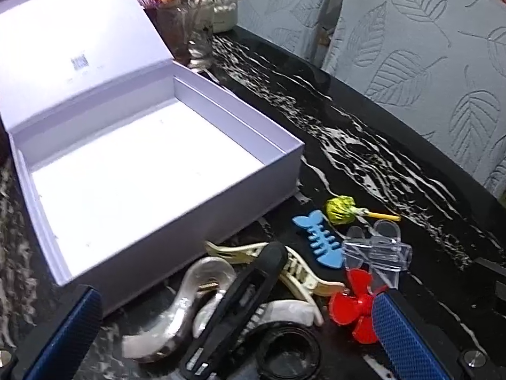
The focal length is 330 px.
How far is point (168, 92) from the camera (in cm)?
40.8
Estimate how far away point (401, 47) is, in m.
0.460
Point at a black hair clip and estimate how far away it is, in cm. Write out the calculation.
Position in the image: (236, 307)
Edge pixels: (220, 302), (249, 322)
Apparent span = sqrt((249 - 220)^2 + (322 - 302)^2) = 35 px
True span: about 2.1 cm
Distance from the camera = focal length * true span / apparent span = 330 * 2.1 / 35 = 19.8 cm
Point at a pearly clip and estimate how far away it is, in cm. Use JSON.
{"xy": [177, 323], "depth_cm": 19.1}
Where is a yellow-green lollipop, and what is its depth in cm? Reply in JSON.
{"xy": [345, 208], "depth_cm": 26.6}
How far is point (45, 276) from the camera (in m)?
0.246
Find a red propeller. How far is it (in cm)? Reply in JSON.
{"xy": [356, 307], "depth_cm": 20.1}
